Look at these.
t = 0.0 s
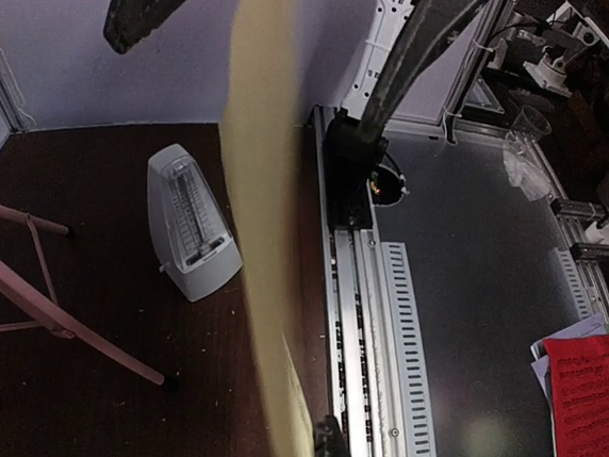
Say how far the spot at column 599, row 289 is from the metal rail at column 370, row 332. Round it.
roughly 50 centimetres
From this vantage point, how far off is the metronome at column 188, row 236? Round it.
roughly 40 centimetres
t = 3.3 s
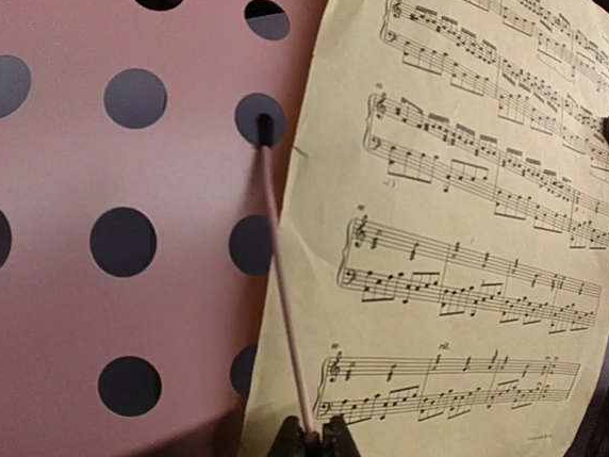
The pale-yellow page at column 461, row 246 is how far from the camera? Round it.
roughly 13 centimetres
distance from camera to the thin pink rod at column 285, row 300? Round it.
roughly 11 centimetres
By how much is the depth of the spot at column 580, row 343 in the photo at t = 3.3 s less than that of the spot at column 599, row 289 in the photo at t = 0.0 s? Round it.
38 centimetres
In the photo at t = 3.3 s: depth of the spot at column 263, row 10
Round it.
roughly 12 centimetres
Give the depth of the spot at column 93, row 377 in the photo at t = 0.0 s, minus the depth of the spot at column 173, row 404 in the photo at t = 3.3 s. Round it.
28 centimetres
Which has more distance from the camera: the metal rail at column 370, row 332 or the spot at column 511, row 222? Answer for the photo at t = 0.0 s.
the spot at column 511, row 222
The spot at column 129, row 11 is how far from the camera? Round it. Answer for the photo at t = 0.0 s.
roughly 9 centimetres
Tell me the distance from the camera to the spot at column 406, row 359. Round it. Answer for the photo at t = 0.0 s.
roughly 44 centimetres
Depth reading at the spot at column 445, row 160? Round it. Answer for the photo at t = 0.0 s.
roughly 68 centimetres
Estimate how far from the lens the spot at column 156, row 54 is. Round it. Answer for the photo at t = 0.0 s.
roughly 60 centimetres
